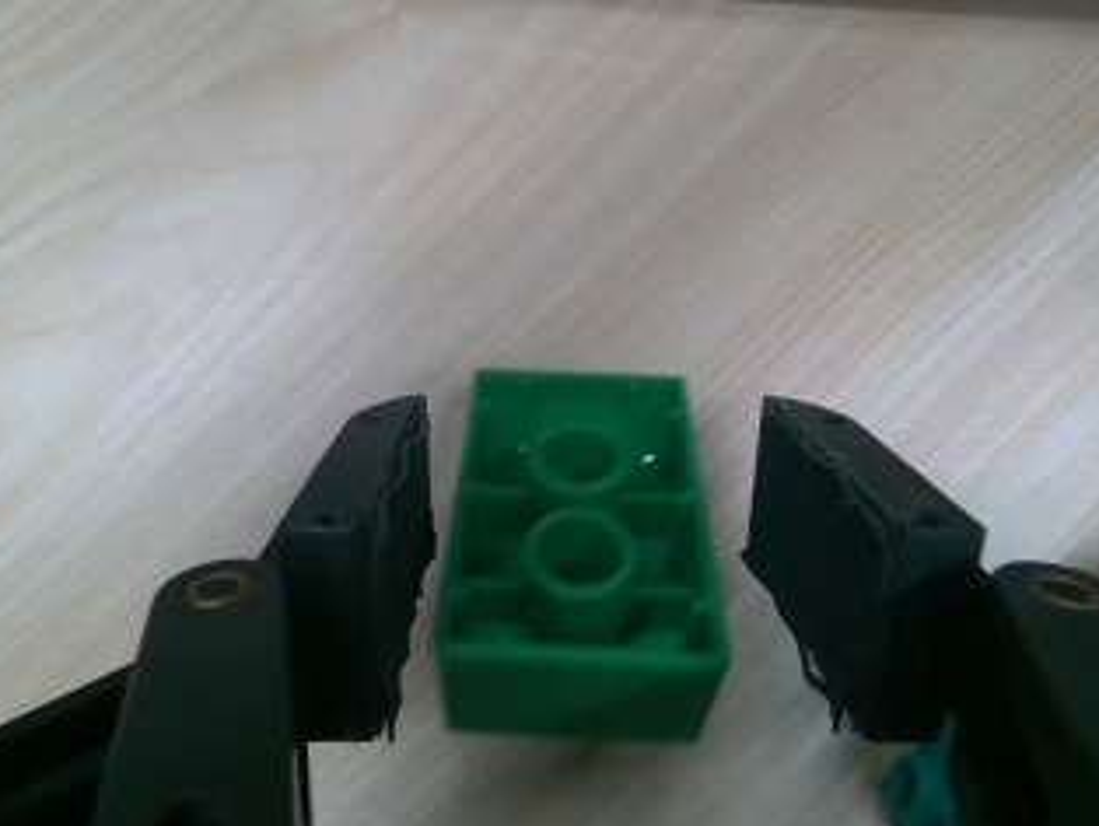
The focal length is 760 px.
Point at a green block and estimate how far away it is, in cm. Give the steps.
Position in the image: (579, 638)
Edges: (451, 551), (713, 559)
Span in pixels = √((713 − 451)² + (559 − 551)²) = 262 px
Real span ≈ 2.8 cm
Distance from the camera = focal length × real span ÷ span in pixels = 760 × 2.8 ÷ 262 = 8.1 cm
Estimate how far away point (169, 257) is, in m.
0.128
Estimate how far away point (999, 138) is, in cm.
12.7
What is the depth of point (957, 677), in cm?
7.0
